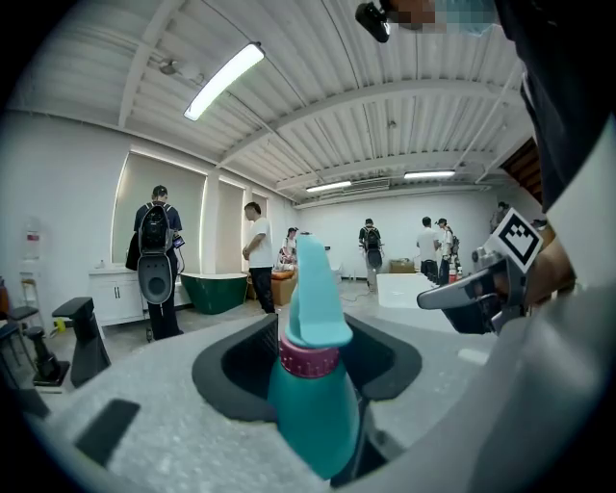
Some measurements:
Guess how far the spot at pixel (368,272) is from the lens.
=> 335.3 centimetres
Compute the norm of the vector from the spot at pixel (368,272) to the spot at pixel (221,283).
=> 310.8 centimetres
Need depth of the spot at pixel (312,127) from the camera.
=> 202.6 centimetres
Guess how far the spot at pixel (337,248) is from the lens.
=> 467.8 centimetres
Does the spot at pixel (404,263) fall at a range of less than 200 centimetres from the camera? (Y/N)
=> N
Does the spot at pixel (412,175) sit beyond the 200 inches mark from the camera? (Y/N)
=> N
